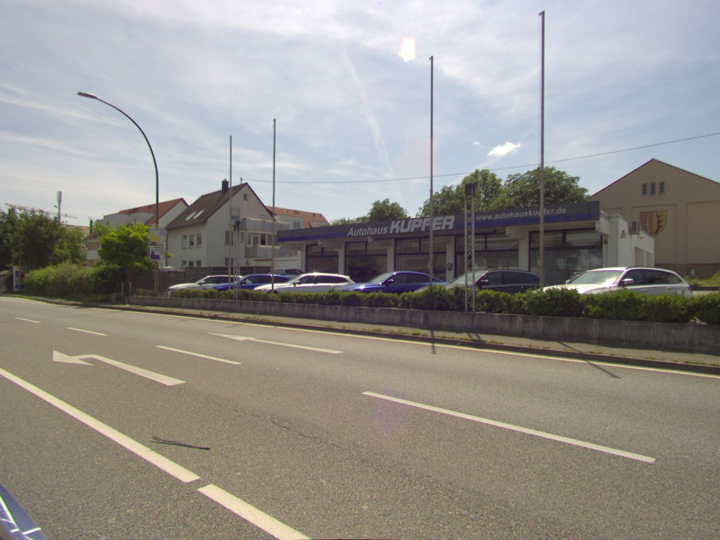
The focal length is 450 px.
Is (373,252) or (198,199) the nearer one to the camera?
(373,252)

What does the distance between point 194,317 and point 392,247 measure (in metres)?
13.7

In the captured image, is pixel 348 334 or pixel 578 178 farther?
pixel 578 178

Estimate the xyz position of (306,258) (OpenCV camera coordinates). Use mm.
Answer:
(-3823, -809, 31917)

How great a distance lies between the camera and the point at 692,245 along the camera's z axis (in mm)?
45111

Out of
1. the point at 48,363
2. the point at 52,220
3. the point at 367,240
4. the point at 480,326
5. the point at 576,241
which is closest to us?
the point at 48,363

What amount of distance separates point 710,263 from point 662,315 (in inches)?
1819

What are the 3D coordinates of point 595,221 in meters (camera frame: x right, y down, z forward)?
(9.63, -1.94, 18.56)

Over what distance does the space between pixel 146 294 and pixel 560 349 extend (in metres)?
21.1

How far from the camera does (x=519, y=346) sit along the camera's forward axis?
8.37 metres

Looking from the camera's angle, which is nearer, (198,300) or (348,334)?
(348,334)

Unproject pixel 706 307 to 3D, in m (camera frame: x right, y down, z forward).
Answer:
(5.91, 0.62, 7.78)

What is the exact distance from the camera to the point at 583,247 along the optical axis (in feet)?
67.5

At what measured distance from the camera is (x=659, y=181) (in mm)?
46711

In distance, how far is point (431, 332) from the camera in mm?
10570

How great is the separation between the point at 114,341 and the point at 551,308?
9.86m

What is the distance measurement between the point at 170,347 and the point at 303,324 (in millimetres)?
4130

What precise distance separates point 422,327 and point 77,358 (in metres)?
7.57

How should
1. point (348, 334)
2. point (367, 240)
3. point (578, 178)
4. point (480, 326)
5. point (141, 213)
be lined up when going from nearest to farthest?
point (480, 326), point (348, 334), point (367, 240), point (578, 178), point (141, 213)

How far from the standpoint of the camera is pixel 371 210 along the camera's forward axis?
59.6m

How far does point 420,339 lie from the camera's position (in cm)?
985

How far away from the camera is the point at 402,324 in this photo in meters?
12.0

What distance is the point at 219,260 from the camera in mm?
47684
